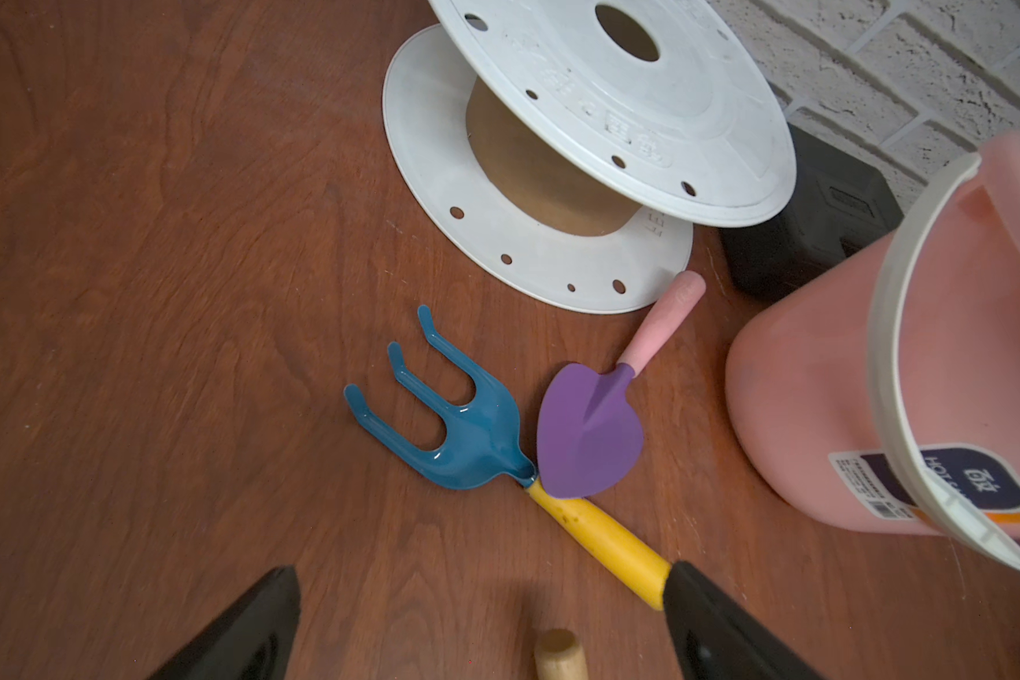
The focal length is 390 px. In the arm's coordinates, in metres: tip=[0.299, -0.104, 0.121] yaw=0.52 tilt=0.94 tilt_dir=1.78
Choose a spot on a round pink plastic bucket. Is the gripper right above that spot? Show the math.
Round pink plastic bucket: at (887, 373)
Going straight down, the gripper lands at: (397, 557)
Error right in the image ≈ 0.206 m
Error up in the image ≈ 0.074 m
Image right, in the arm's axes = (cos(yaw), sin(yaw)) = (cos(0.52), sin(0.52)) = (0.868, 0.497)
Image up, in the arm's axes = (-sin(yaw), cos(yaw)) = (-0.497, 0.868)
Move = error right × image right + error up × image up = 0.206 × (0.868, 0.497) + 0.074 × (-0.497, 0.868) = (0.142, 0.167) m
Target = tip + move = (0.299, -0.104) + (0.142, 0.167) = (0.441, 0.063) m
Distance to move = √(0.142² + 0.167²) = 0.219 m
Lined up (within 0.02 m)? 0.219 ≥ 0.02, so no
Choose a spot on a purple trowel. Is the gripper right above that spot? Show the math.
Purple trowel: at (590, 429)
Going straight down, the gripper lands at: (397, 557)
Error right in the image ≈ 0.116 m
Error up in the image ≈ 0.066 m
Image right, in the arm's axes = (cos(yaw), sin(yaw)) = (cos(0.52), sin(0.52)) = (0.868, 0.497)
Image up, in the arm's axes = (-sin(yaw), cos(yaw)) = (-0.497, 0.868)
Move = error right × image right + error up × image up = 0.116 × (0.868, 0.497) + 0.066 × (-0.497, 0.868) = (0.068, 0.115) m
Target = tip + move = (0.299, -0.104) + (0.068, 0.115) = (0.367, 0.011) m
Distance to move = √(0.068² + 0.115²) = 0.134 m
Lined up (within 0.02 m)? 0.134 ≥ 0.02, so no
